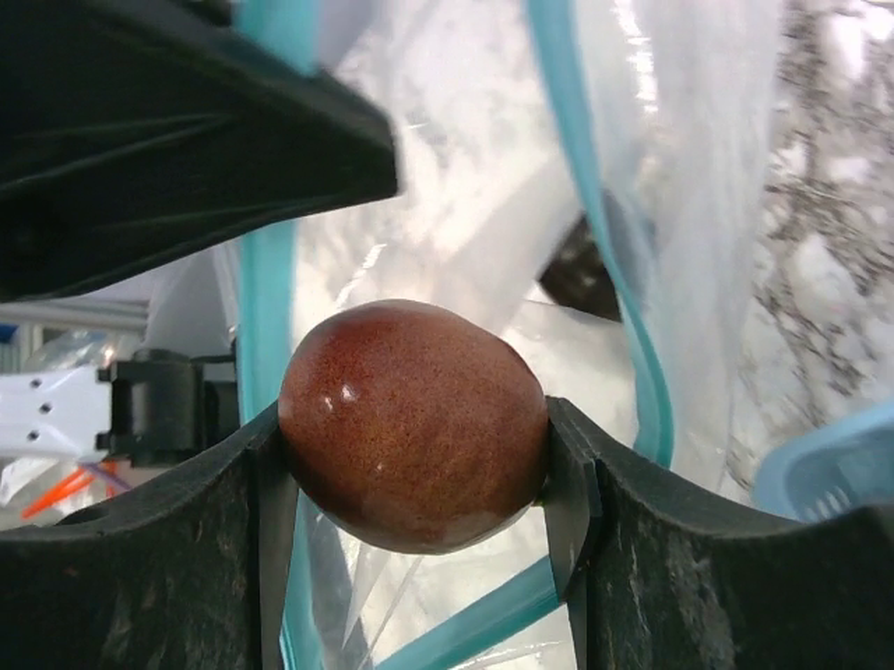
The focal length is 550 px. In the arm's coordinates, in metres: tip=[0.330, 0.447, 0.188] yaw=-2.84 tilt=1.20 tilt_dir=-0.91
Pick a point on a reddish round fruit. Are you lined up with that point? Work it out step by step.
Reddish round fruit: pixel (412, 412)
Spot straight below the gripper: (655, 418)
Gap right in the picture ≈ 0.029 m, after correcting for the viewing angle (in raw pixels, the point is left of the landing spot)
Gap up in the picture ≈ -0.004 m
Picture right, in the arm's axes = (cos(yaw), sin(yaw)) = (cos(-2.84), sin(-2.84)) = (-0.955, -0.297)
Picture up, in the arm's axes = (-sin(yaw), cos(yaw)) = (0.297, -0.955)
Move = gap right × picture right + gap up × picture up = 0.029 × (-0.955, -0.297) + (-0.004) × (0.297, -0.955) = (-0.029, -0.005) m
Goal = tip + move = (0.330, 0.447) + (-0.029, -0.005) = (0.301, 0.442) m
Length of the move = √((-0.029)² + (-0.005)²) = 0.029 m
Lined up (within 0.02 m)? 0.029 ≥ 0.02, so no
